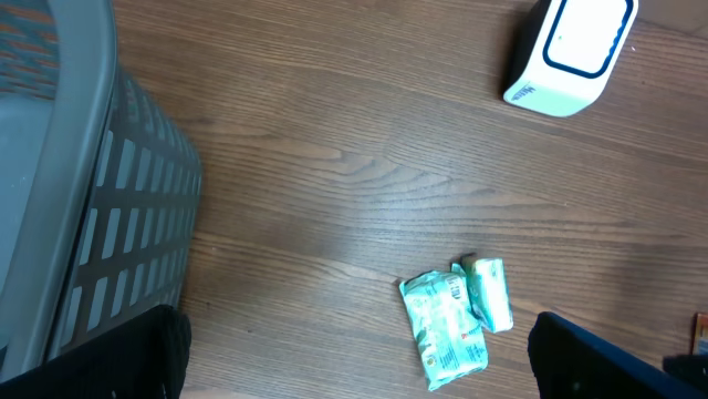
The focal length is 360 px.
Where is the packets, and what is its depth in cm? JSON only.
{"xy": [449, 330], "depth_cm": 38.5}
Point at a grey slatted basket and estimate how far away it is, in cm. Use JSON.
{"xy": [76, 166], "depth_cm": 13.4}
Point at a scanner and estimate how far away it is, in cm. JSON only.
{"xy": [570, 50], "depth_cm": 36.5}
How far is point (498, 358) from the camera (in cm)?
41.8
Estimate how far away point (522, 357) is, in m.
0.42
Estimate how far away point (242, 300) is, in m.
0.39
